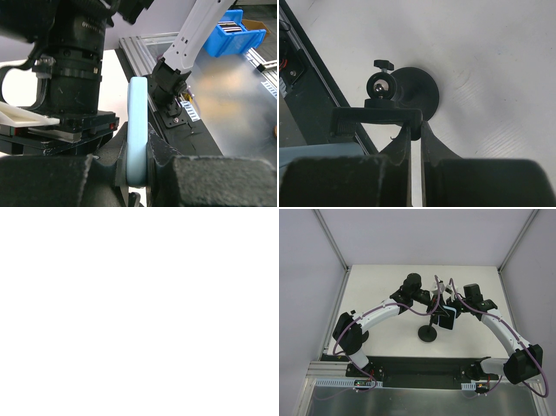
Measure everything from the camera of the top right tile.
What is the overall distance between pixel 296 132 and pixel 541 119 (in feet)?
1.79

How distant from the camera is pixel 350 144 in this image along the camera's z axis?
370mm

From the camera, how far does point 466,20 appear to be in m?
0.30

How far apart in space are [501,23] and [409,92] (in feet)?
0.63

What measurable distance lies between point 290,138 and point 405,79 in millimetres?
376

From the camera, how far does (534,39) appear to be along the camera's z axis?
0.26m

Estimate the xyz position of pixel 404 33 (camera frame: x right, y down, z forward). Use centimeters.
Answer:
(-2.9, -14.7, 33.9)

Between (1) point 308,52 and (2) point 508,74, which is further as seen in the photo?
(1) point 308,52

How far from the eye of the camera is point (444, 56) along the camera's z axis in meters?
0.31

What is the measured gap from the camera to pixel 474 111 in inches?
11.53

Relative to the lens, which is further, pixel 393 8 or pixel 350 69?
pixel 350 69

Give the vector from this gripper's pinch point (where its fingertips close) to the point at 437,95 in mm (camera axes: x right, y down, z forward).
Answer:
(37, -36, 156)

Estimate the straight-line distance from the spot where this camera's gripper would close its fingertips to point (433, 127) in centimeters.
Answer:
17.3

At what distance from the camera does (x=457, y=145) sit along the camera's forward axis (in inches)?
11.91

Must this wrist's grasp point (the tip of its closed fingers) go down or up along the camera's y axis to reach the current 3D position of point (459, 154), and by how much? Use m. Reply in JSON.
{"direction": "down", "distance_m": 0.070}

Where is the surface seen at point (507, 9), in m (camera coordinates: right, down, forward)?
(0.147, -0.160, 0.275)

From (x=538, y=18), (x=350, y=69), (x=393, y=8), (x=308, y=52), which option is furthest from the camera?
(x=308, y=52)

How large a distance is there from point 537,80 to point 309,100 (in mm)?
491

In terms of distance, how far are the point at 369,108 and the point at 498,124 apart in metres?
0.23

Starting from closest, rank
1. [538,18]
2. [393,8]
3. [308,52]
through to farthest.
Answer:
[538,18]
[393,8]
[308,52]

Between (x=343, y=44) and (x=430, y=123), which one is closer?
(x=430, y=123)

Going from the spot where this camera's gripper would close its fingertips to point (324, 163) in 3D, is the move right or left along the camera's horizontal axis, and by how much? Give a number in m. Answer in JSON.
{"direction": "left", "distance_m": 0.017}

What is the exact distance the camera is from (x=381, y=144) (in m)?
0.36

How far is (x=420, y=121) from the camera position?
0.424 ft

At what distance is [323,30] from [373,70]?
0.604ft

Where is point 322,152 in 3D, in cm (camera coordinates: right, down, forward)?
(-18.4, 9.0, 32.0)

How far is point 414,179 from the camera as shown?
33.2 centimetres
